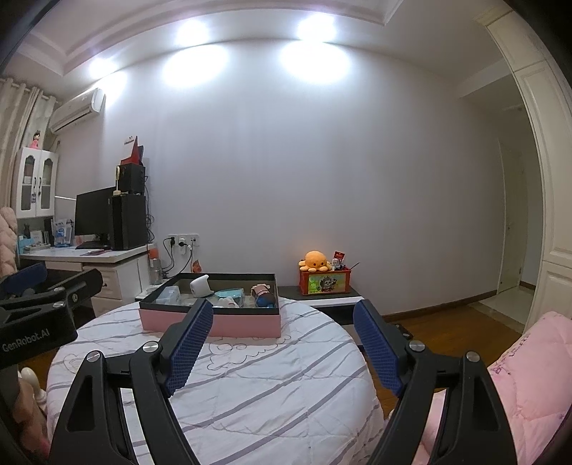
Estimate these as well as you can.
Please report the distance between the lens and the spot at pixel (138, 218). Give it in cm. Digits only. 129.9
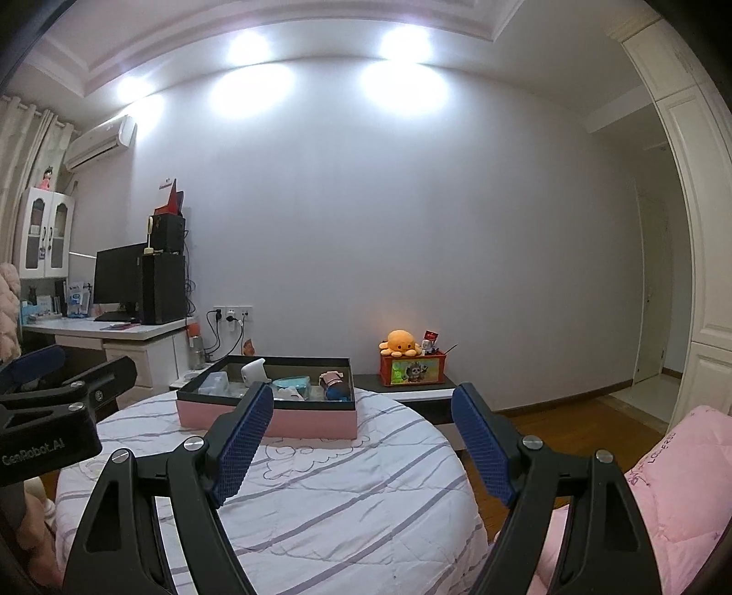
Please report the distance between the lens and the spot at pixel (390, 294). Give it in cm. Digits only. 157.9
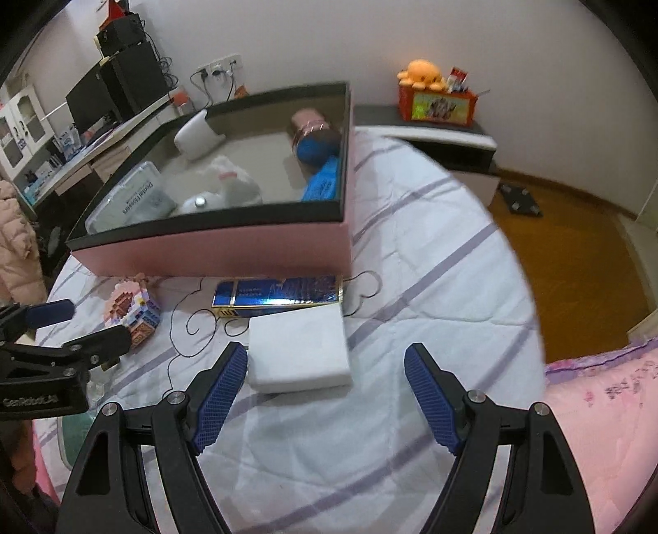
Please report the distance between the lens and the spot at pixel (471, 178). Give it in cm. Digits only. 88.6
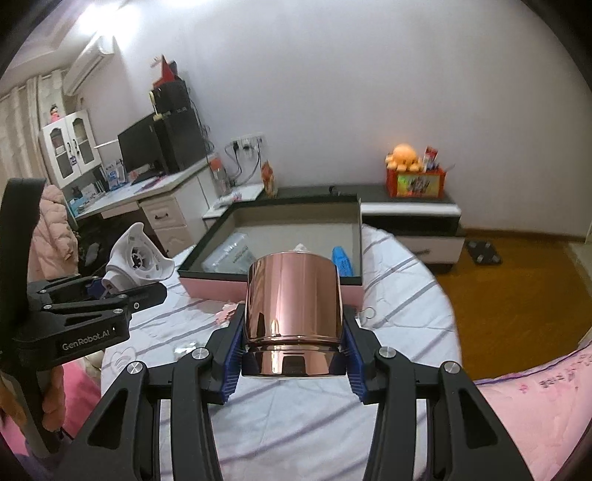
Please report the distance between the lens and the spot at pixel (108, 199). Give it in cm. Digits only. 133.0
